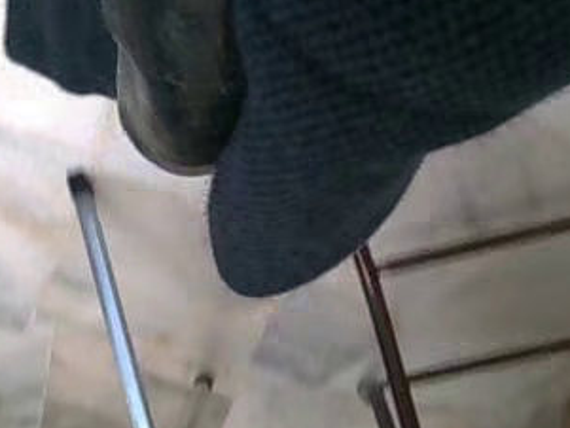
What distance is there between point (x=209, y=356) and point (x=180, y=356) in inches? Return JSON. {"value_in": 1.6}
Tell me how far it is between point (x=512, y=171) and point (x=44, y=332). [inches] Return JSON. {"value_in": 25.7}
Which has more distance from the camera: point (x=44, y=332) or point (x=398, y=389)? Return JSON. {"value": "point (x=44, y=332)"}
